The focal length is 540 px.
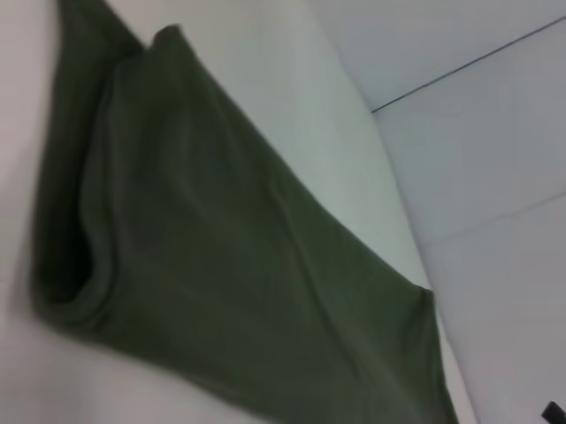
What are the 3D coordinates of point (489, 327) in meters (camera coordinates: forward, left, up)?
(0.951, -0.372, -0.196)

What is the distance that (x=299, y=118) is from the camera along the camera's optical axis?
0.62 m

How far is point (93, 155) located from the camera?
0.770ft

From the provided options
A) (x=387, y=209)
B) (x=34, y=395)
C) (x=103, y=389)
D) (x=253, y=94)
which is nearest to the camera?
(x=34, y=395)

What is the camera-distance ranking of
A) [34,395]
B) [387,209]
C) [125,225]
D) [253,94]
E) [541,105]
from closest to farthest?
1. [34,395]
2. [125,225]
3. [253,94]
4. [387,209]
5. [541,105]

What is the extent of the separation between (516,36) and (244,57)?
2.913 feet

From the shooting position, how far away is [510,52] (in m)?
1.18

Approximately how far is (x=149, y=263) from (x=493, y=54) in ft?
3.82

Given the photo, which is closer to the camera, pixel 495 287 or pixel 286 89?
pixel 286 89

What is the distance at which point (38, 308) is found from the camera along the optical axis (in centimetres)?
18.1

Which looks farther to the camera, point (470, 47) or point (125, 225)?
point (470, 47)

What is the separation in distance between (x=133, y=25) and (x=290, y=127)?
10.31 inches

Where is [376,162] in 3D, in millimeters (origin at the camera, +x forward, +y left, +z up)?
(1036, -191, 102)

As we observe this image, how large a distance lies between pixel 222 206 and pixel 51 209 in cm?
13.3

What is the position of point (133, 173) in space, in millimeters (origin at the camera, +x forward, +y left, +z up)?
(254, 67, 20)

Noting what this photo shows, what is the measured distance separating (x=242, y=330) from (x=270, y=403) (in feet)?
0.14

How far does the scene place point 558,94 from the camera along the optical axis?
1086 millimetres

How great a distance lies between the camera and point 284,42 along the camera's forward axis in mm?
719

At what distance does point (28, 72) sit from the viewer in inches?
8.86

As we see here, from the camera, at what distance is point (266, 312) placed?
0.32 metres

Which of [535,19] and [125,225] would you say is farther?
[535,19]

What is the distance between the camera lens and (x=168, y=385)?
0.731ft

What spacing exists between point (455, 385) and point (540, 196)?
0.41 metres
